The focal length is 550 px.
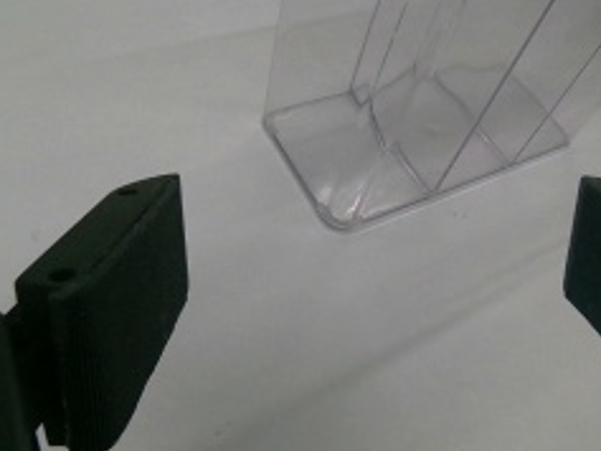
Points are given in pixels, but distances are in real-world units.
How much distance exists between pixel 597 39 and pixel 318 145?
0.092m

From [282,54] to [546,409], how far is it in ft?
0.457

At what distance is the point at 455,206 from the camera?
20.4cm

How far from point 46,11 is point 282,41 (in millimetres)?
110

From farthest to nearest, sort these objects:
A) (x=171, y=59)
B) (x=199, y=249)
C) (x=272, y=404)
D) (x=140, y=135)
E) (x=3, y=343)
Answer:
(x=171, y=59) → (x=140, y=135) → (x=199, y=249) → (x=272, y=404) → (x=3, y=343)

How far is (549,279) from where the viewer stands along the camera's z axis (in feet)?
0.631

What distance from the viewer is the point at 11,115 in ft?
0.635

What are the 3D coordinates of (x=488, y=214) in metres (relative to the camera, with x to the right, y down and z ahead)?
(0.071, -0.004, 0.204)

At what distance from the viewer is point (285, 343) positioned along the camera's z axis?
0.164 metres

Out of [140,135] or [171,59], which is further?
[171,59]

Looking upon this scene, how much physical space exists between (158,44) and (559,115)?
0.159 metres

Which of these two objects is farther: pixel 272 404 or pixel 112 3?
pixel 112 3

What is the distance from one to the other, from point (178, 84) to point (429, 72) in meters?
0.116

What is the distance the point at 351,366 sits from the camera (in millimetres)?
163

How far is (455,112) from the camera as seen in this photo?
0.155 metres

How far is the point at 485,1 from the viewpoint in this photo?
0.117 metres

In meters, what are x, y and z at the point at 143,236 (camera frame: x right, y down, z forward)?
(-0.024, 0.002, 0.086)

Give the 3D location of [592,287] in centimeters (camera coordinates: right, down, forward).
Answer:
(5.3, 1.1, 9.6)

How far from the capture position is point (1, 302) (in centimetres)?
15.7

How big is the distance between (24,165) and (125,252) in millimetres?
123

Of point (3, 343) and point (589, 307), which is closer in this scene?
point (3, 343)

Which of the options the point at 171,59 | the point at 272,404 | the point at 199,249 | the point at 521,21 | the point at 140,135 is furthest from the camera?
the point at 171,59

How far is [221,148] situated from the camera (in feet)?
0.658
